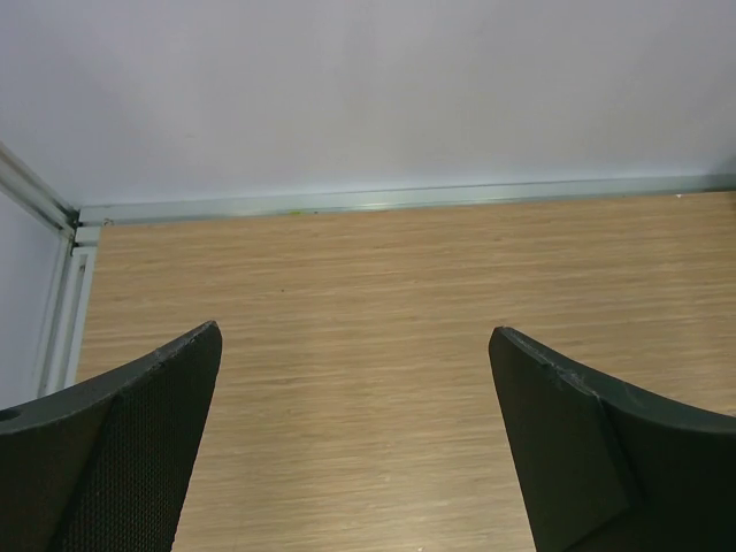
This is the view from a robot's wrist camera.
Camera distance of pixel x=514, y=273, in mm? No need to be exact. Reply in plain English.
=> 558mm.
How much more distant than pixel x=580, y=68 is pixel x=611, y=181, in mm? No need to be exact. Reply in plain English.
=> Roughly 175mm.
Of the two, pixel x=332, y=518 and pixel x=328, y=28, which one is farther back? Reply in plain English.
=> Pixel x=332, y=518 is farther.
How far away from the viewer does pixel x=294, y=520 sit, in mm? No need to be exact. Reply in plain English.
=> 447mm from the camera.
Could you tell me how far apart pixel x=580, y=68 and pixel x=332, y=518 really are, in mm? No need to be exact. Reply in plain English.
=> 513mm
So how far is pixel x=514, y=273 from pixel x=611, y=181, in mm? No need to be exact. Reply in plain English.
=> I'd say 213mm.
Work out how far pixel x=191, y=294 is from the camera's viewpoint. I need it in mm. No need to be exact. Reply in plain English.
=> It's roughly 536mm from the lens.
